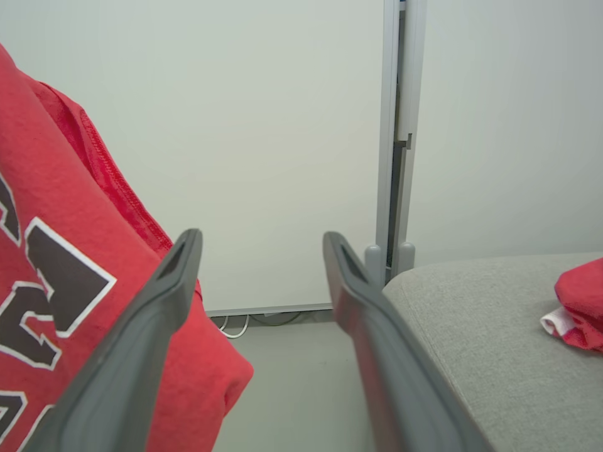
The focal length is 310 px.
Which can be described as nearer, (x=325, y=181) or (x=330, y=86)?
(x=330, y=86)

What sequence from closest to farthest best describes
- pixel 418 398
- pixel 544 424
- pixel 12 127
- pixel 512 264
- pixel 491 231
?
pixel 418 398 < pixel 12 127 < pixel 544 424 < pixel 512 264 < pixel 491 231

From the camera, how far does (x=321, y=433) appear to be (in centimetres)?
59.7

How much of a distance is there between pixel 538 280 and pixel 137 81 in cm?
74.9

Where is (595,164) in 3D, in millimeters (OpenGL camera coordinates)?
(645, 135, -720)

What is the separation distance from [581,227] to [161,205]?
3.285 ft

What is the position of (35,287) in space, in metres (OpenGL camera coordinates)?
(-0.128, -0.030, -0.132)

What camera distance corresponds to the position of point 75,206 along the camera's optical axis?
124mm

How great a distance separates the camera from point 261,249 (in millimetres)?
760

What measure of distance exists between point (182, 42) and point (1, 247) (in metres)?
0.586

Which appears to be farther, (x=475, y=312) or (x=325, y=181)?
(x=325, y=181)

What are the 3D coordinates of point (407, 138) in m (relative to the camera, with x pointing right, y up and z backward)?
(0.226, 0.188, -0.685)

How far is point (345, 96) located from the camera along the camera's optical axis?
64.0cm

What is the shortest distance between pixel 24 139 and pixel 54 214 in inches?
1.35

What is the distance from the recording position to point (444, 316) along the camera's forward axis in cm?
37.8

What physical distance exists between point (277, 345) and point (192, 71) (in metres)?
0.685

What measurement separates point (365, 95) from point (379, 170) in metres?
0.162

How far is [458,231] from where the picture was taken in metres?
0.784

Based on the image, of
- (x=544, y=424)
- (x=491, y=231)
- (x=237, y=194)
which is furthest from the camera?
(x=491, y=231)

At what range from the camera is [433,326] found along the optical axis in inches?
14.65

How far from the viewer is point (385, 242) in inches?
30.77

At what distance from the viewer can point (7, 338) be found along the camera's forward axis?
132 mm

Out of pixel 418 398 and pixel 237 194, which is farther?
pixel 237 194
